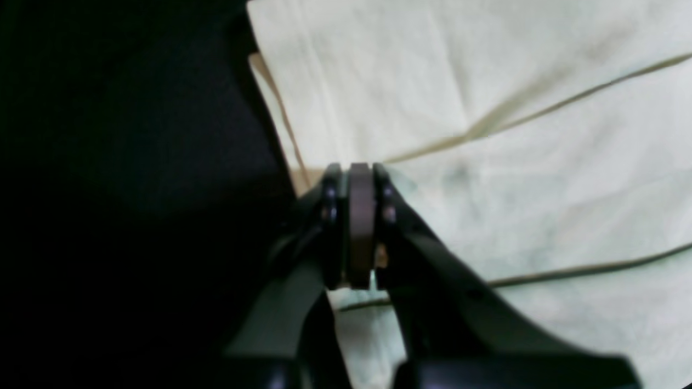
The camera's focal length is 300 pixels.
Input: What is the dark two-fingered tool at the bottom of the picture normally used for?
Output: Gripping and picking things up
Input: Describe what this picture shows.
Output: A dark gripper is positioned at the edge of a pale, creased piece of fabric lying against a black background.
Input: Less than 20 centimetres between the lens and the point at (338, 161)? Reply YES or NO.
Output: YES
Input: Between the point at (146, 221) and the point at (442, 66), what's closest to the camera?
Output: point at (442, 66)
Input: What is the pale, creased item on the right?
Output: A piece of folded cloth
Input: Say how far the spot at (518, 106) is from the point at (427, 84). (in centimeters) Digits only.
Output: 3.9
